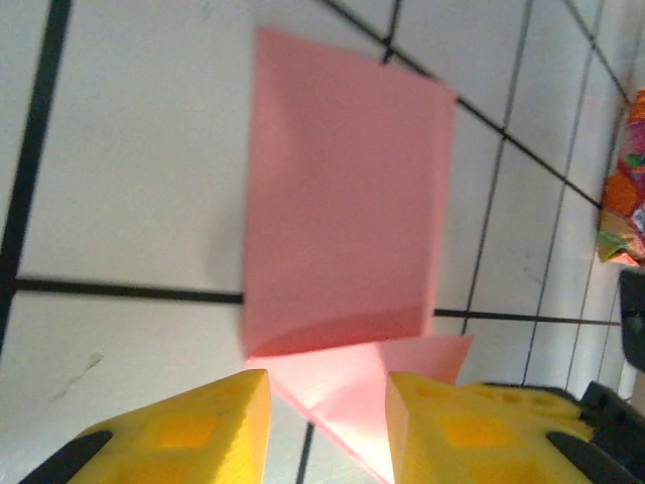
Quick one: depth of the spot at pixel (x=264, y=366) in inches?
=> 5.2
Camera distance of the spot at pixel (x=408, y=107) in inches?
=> 6.4
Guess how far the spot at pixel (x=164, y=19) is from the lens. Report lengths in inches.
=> 3.9
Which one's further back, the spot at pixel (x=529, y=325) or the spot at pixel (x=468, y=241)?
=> spot at pixel (x=529, y=325)
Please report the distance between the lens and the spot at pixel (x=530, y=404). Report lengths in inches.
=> 6.4
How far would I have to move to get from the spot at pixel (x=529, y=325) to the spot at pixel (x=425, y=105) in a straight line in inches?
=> 7.3
